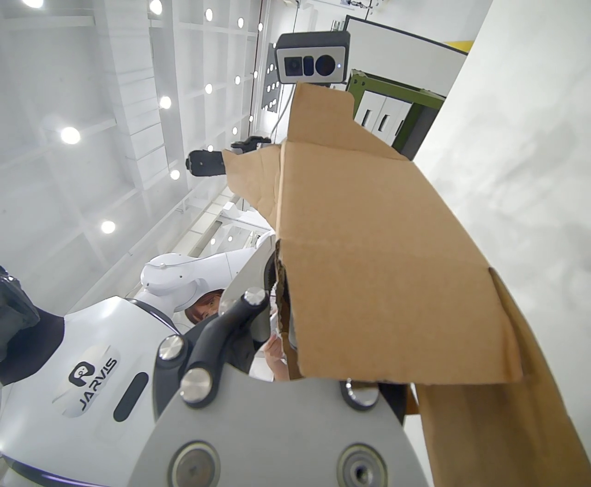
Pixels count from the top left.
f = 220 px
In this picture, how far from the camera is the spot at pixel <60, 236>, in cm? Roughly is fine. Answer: 335
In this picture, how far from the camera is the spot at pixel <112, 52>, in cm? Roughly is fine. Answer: 314
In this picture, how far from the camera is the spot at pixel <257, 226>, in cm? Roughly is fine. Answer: 549
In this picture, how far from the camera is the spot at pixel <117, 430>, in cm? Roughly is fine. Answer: 28
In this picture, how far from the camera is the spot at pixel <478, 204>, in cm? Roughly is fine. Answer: 26
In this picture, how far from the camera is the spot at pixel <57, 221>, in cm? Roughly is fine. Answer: 328
